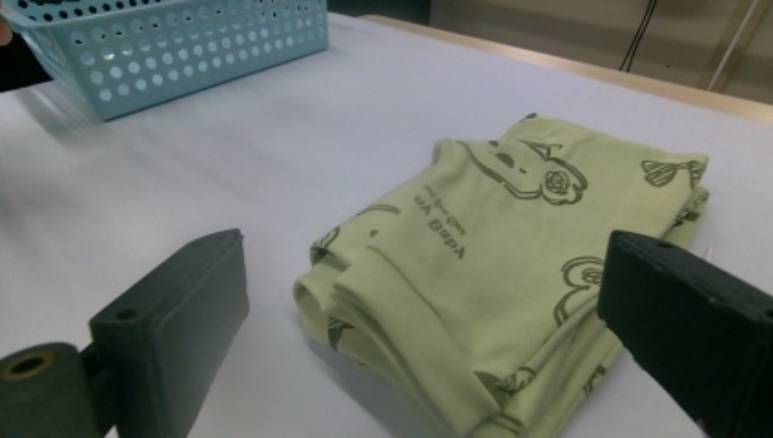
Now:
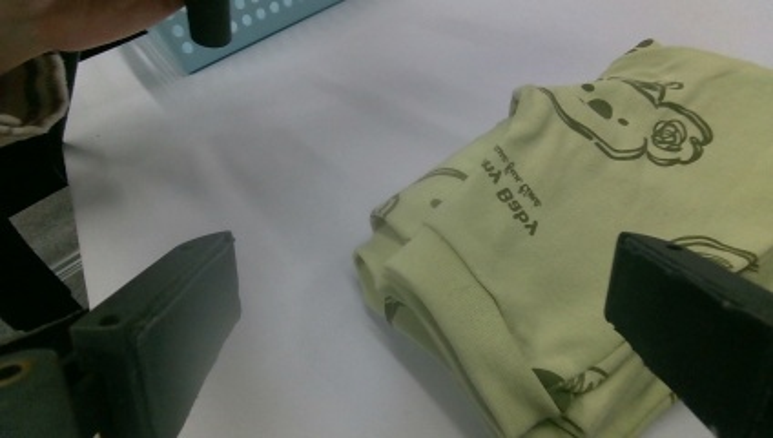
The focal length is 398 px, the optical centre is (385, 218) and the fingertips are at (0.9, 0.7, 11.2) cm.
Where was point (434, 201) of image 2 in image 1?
[373, 231]
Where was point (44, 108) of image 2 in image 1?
out of view
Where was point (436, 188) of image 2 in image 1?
[373, 221]
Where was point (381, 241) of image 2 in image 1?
[323, 271]
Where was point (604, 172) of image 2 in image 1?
[513, 208]
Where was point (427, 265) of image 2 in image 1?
[375, 280]
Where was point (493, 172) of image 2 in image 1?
[424, 205]
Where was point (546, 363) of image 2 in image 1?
[483, 366]
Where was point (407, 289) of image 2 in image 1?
[356, 305]
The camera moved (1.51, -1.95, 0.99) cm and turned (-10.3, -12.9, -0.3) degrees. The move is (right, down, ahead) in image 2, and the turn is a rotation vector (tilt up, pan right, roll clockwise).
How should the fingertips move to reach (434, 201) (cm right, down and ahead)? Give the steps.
In image 1: (373, 231)
Lens distortion: small
With the camera's turn undone = (373, 231) rotated by (10.3, 12.9, 0.3) degrees = (464, 158)
Parallax in y = 158 - 201 = -43 px
Pixels from centre = 158 - 218 = -60 px
Depth = (focal length × move down - pixels from centre × move ahead) / parallax = (398 × (-1.95) - (-60) × 0.99) / (-43) = (-776.1 - (-59.4)) / (-43) = -716.7 / (-43) = 16.7 cm
Right of the camera = (x - centre x) × depth / focal length = (434 - 385) × 16.7 / 398 = 2.1 cm
Down from the camera = (y - centre y) × depth / focal length = (201 - 218) × 16.7 / 398 = -0.7 cm
Offset = (right, down, depth) - fingertips = (2.1, -0.7, 16.7) - (0.9, 0.7, 11.2) = (1.2, -1.4, 5.5) cm
Between the fingers? no
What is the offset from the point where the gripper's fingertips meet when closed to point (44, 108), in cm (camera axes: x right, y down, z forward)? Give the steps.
In image 1: out of view, so can't triangulate
Depth by eye ≈ 23.5 cm
Right of the camera ≈ -20.4 cm
Down from the camera ≈ -6.6 cm
Offset = (right, down, depth) - fingertips = (-20.4, -6.6, 23.5) - (0.9, 0.7, 11.2) = (-21.3, -7.3, 12.3) cm
Between the fingers? no
